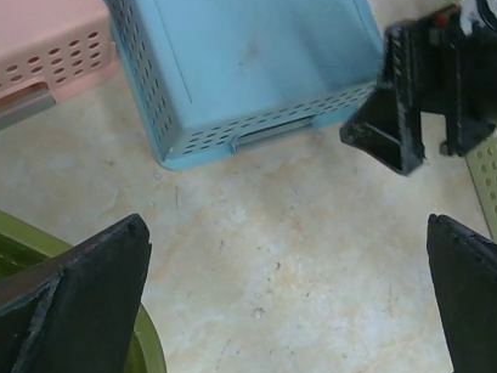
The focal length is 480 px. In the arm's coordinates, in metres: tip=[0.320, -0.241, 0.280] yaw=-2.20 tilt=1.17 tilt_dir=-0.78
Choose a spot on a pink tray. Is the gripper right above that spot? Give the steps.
Pink tray: at (0, 17)
Where the gripper would land: (188, 272)
Gap right in the picture ≈ -0.139 m
Gap up in the picture ≈ 0.151 m
Picture right, in the arm's axes = (cos(yaw), sin(yaw)) = (cos(-2.20), sin(-2.20)) = (-0.589, -0.808)
Picture up, in the arm's axes = (-sin(yaw), cos(yaw)) = (0.808, -0.589)
Move = gap right × picture right + gap up × picture up = -0.139 × (-0.589, -0.808) + 0.151 × (0.808, -0.589) = (0.204, 0.023) m
Target = tip + move = (0.320, -0.241) + (0.204, 0.023) = (0.524, -0.218) m
Distance to move = √(0.204² + 0.023²) = 0.205 m
Lined up (within 0.02 m)? 0.205 ≥ 0.02, so no
